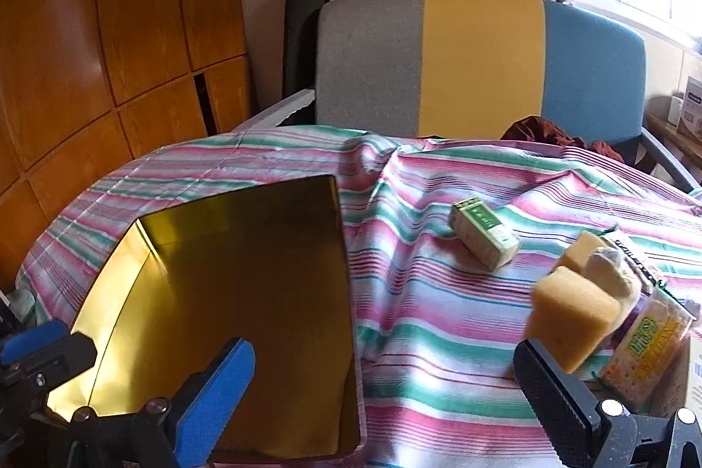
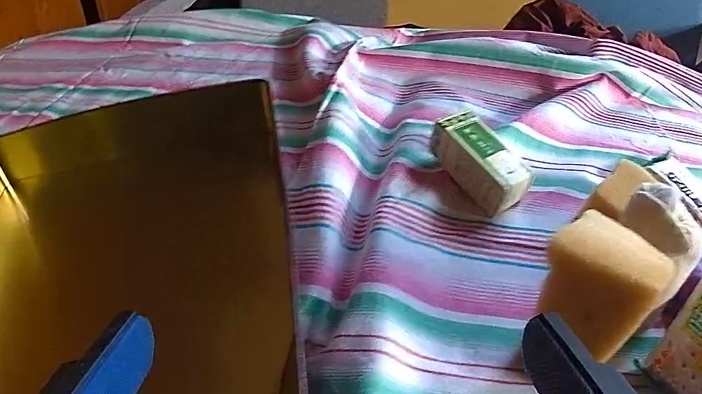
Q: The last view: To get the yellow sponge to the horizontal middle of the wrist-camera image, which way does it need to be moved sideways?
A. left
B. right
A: A
